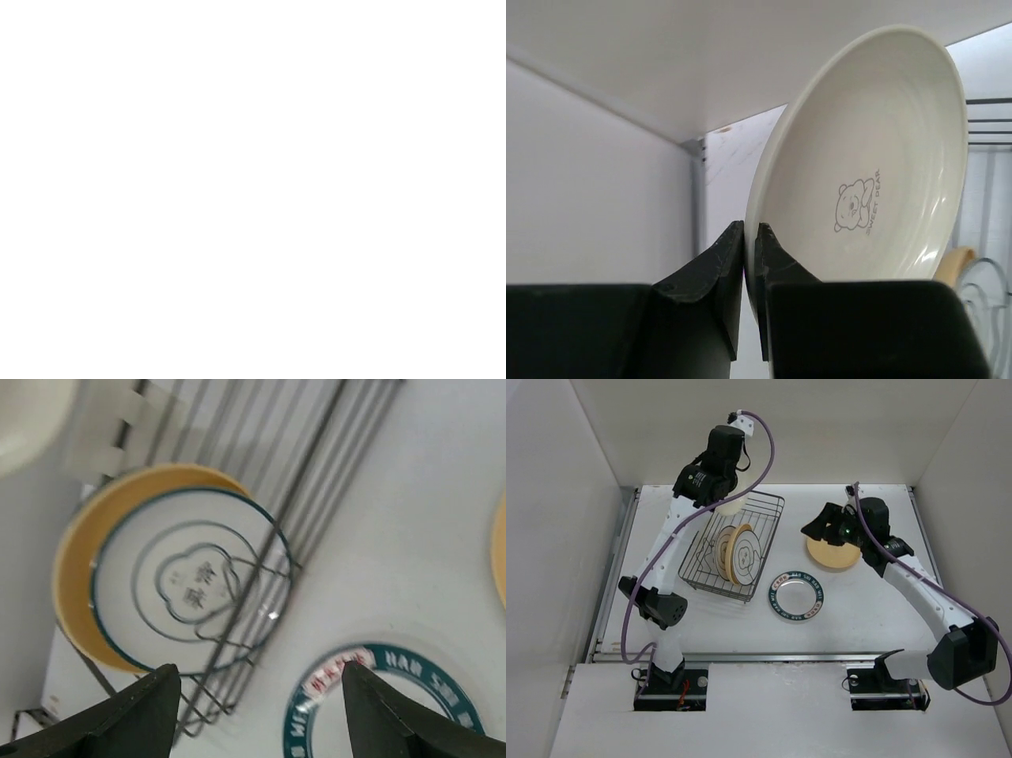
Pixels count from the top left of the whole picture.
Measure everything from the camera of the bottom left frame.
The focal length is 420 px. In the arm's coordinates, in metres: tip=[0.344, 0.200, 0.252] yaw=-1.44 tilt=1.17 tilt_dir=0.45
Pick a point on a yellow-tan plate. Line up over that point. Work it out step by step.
Yellow-tan plate: at (80, 573)
Spot straight below the gripper: (437, 681)
Offset right in the image ≈ -0.213 m
Offset up in the image ≈ 0.086 m
Image right, in the arm's axes = (cos(yaw), sin(yaw)) = (cos(-1.44), sin(-1.44)) = (0.130, -0.991)
Image up, in the arm's axes = (-sin(yaw), cos(yaw)) = (0.991, 0.130)
Move = offset right × image right + offset up × image up = -0.213 × (0.130, -0.991) + 0.086 × (0.991, 0.130) = (0.058, 0.222) m
Goal = tip + move = (0.344, 0.200) + (0.058, 0.222) = (0.402, 0.422) m
Distance to move = √(0.058² + 0.222²) = 0.229 m
Lined up before moving (within 0.02 m)? 0.229 ≥ 0.02, so no
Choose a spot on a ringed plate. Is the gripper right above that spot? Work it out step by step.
Ringed plate: at (191, 578)
Spot straight below the gripper: (437, 681)
Offset right in the image ≈ -0.182 m
Offset up in the image ≈ 0.097 m
Image right, in the arm's axes = (cos(yaw), sin(yaw)) = (cos(-1.44), sin(-1.44)) = (0.130, -0.991)
Image up, in the arm's axes = (-sin(yaw), cos(yaw)) = (0.991, 0.130)
Move = offset right × image right + offset up × image up = -0.182 × (0.130, -0.991) + 0.097 × (0.991, 0.130) = (0.072, 0.193) m
Goal = tip + move = (0.344, 0.200) + (0.072, 0.193) = (0.416, 0.393) m
Distance to move = √(0.072² + 0.193²) = 0.206 m
Lined up (within 0.02 m)? 0.206 ≥ 0.02, so no
